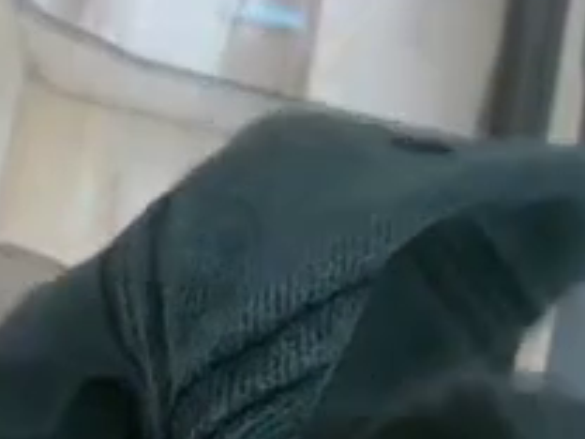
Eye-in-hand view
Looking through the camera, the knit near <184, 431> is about 3.4 inches away.
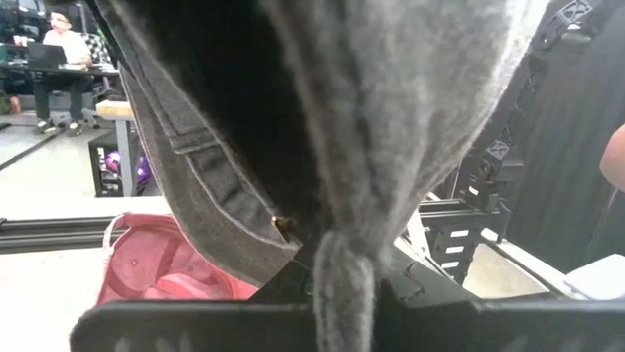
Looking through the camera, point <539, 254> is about 81.6 inches away.
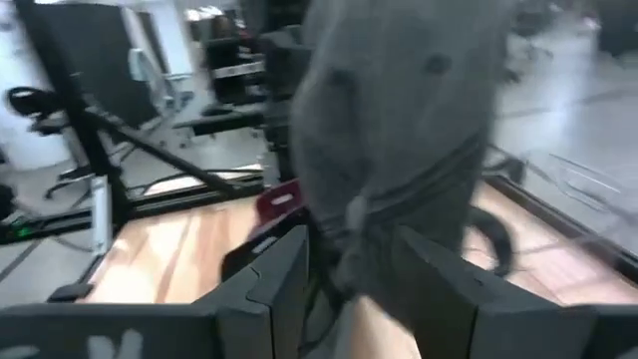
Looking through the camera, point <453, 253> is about 3.2 inches away.
